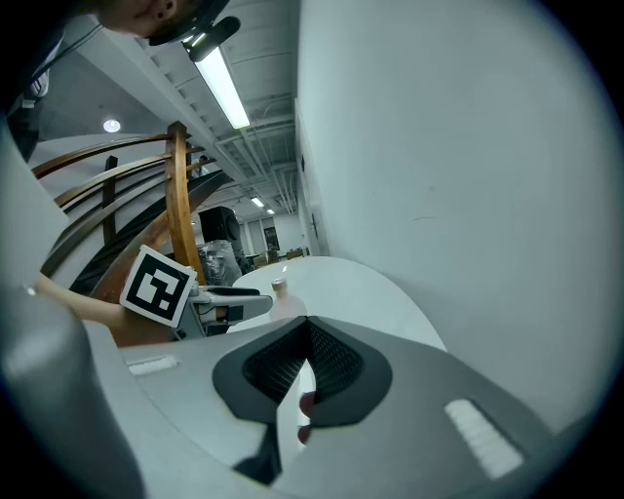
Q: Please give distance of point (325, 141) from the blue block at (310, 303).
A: not in frame
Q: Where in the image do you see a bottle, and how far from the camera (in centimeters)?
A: (282, 291), 27.1 cm
